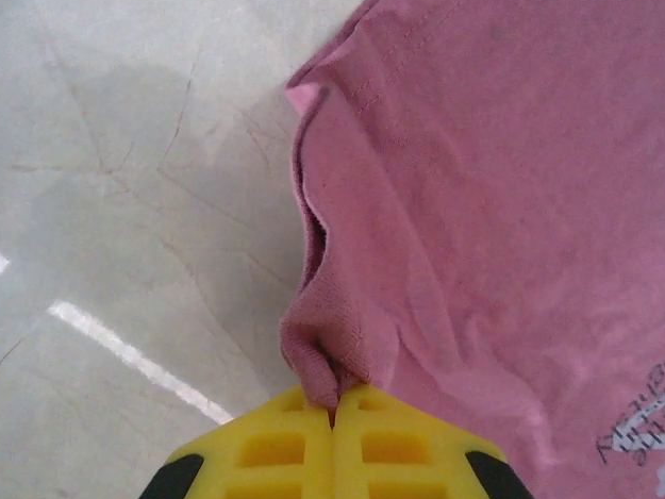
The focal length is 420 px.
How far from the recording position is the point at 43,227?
117 millimetres

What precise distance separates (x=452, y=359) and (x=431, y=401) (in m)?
0.02

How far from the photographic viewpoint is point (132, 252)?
128 mm

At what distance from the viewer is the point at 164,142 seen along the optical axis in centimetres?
12.3

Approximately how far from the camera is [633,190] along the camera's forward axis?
8.56 inches

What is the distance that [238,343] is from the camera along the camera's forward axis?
0.15m

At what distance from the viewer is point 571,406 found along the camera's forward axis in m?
0.25

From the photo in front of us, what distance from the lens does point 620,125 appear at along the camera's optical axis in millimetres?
199

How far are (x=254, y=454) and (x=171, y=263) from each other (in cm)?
8.0

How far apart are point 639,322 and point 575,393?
6.1 centimetres

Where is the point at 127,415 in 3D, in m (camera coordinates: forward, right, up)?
(0.143, -0.071, -0.058)

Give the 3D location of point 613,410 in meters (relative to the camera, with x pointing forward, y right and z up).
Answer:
(0.273, 0.185, -0.106)

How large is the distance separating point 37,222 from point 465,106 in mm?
150

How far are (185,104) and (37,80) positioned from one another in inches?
1.45

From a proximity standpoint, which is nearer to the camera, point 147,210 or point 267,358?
point 147,210

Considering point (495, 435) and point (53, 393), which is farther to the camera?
point (495, 435)

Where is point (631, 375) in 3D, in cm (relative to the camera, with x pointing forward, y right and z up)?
(26.9, 19.4, -8.1)

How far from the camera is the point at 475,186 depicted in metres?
0.17

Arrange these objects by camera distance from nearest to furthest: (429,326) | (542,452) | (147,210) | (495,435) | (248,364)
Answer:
(147,210) → (248,364) → (429,326) → (495,435) → (542,452)

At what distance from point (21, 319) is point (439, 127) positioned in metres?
0.15

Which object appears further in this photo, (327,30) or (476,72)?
(476,72)

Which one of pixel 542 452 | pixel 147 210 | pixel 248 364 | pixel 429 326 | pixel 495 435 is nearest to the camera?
pixel 147 210

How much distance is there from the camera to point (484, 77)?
16.1cm
